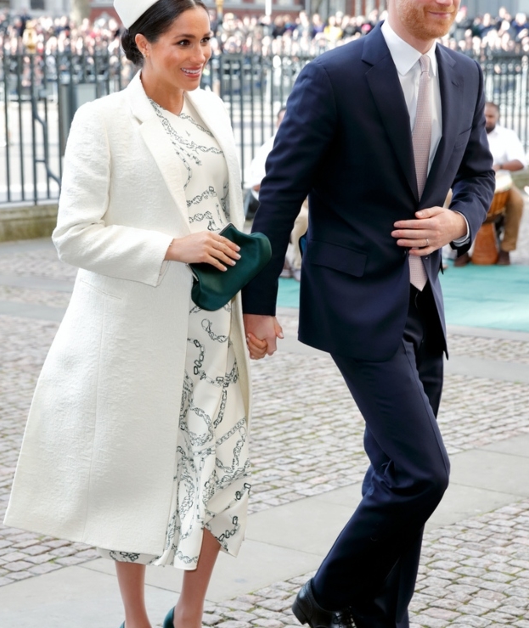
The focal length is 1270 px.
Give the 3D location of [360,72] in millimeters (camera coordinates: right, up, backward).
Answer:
(242, 609, -3196)

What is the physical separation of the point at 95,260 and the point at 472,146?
43.5 inches

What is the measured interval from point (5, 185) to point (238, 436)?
42.6ft

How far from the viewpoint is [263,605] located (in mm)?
4056

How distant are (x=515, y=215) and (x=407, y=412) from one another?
961 centimetres

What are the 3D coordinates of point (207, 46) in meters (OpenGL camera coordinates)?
(-0.15, 0.69, -3.27)

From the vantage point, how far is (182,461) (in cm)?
335

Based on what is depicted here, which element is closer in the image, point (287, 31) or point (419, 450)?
point (419, 450)

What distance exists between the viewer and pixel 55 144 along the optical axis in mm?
22380

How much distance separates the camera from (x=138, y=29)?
3233 mm

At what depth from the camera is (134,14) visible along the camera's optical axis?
3.21m

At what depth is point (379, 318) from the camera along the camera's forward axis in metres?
3.21

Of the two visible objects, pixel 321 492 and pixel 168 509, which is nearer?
pixel 168 509

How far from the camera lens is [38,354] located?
8354mm

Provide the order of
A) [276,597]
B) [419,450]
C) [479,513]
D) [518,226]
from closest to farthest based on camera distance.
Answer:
1. [419,450]
2. [276,597]
3. [479,513]
4. [518,226]

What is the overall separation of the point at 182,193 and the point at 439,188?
2.19 feet

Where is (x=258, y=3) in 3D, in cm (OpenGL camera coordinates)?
(-34, 1789, -7313)

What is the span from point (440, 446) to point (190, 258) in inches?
31.1

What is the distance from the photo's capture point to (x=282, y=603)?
4.07 meters

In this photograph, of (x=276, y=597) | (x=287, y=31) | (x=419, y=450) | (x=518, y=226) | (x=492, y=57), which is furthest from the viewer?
(x=287, y=31)

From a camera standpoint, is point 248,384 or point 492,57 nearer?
point 248,384

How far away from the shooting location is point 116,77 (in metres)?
15.1

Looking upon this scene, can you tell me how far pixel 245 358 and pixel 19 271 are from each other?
8.96 m
